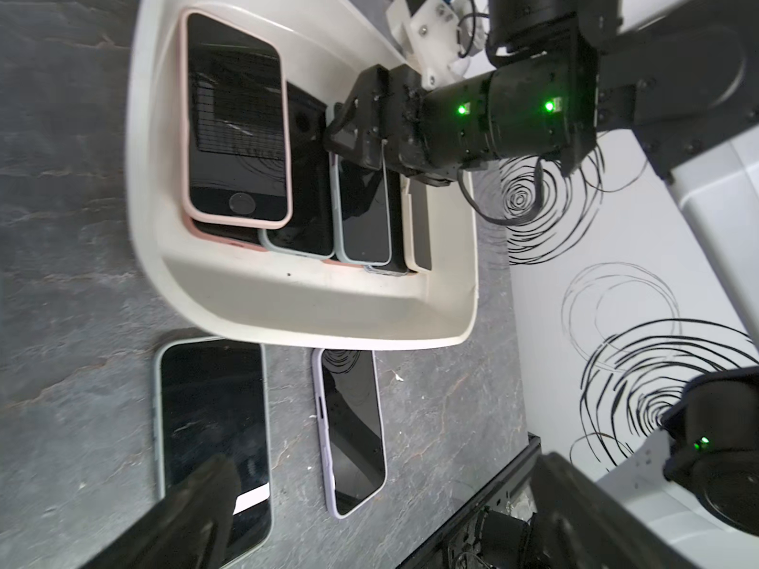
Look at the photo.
Q1. The gripper needs to line up with the pink-cased phone at x=236, y=121; what side-to-side move does that take (meters)? Round it. Format: JSON Use signs: + is right.
A1. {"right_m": -0.11}

